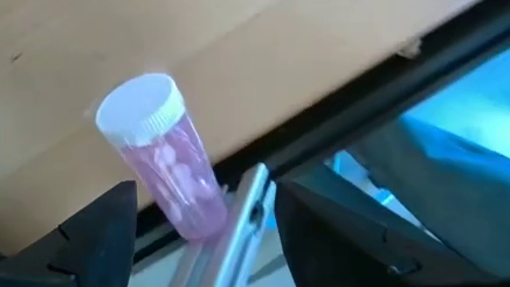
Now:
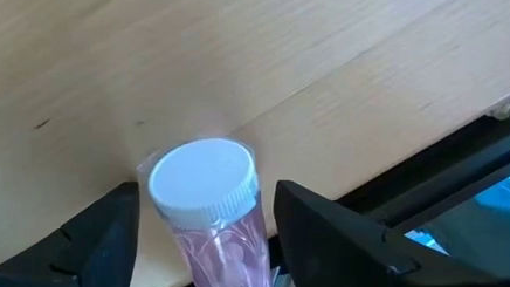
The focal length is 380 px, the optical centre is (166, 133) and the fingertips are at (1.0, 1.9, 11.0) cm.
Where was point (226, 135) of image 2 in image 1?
[167, 68]
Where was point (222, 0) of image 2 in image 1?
out of view
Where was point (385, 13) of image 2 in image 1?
out of view
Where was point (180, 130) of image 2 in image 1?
[133, 63]
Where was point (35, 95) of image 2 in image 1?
[8, 31]
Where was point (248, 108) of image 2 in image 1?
[188, 43]
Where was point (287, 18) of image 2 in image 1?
out of view
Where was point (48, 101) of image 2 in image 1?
[20, 36]
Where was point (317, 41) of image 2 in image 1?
out of view
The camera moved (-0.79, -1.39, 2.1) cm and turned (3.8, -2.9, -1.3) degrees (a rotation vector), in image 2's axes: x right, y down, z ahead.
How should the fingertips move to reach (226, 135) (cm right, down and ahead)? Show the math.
Same point in image 1: (167, 68)
Lens distortion: small
Corrected for the turn = (167, 68) rotated by (-3.8, 2.9, 1.3) degrees = (187, 94)
Disparity in y = 94 - 135 = -41 px
Pixels from centre = 94 - 133 = -39 px
Depth = (focal length * move down - pixels from centre * move ahead) / disparity = (380 * (-1.39) - (-39) * 2.1) / (-41) = (-528.2 - (-81.9)) / (-41) = -446.3 / (-41) = 10.9 cm
Right of the camera = (x - centre x) * depth / focal length = (226 - 166) * 10.9 / 380 = 1.7 cm
Down from the camera = (y - centre y) * depth / focal length = (135 - 133) * 10.9 / 380 = 0.1 cm
Offset = (right, down, depth) - fingertips = (1.7, 0.1, 10.9) - (1.0, 1.9, 11.0) = (0.7, -1.8, -0.1) cm
Between the fingers? maybe
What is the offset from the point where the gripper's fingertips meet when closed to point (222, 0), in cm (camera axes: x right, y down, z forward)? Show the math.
Same point in image 1: out of view, so can't triangulate
Depth by eye: about 9.1 cm
Right of the camera = (x - centre x) * depth / focal length = (222 - 166) * 9.1 / 380 = 1.3 cm
Down from the camera = (y - centre y) * depth / focal length = (0 - 133) * 9.1 / 380 = -3.2 cm
Offset = (right, down, depth) - fingertips = (1.3, -3.2, 9.1) - (1.0, 1.9, 11.0) = (0.3, -5.1, -1.9) cm
Between the fingers? no
